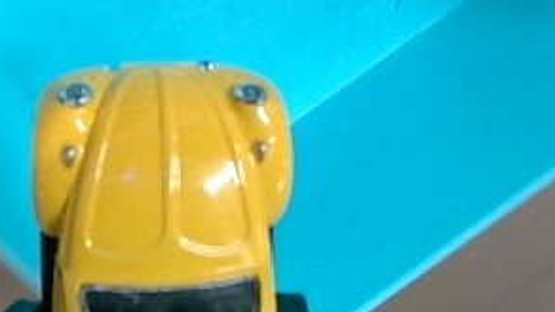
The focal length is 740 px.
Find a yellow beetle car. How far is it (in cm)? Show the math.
Pixel: (162, 160)
Edge pixels: (52, 290), (274, 290)
Size in the image = 274 - 52 = 222 px
Physical size: about 3.7 cm
Distance = focal length * physical size / size in the image = 740 * 3.7 / 222 = 12.3 cm
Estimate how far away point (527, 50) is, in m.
0.306
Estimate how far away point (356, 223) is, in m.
0.288
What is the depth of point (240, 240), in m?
0.122
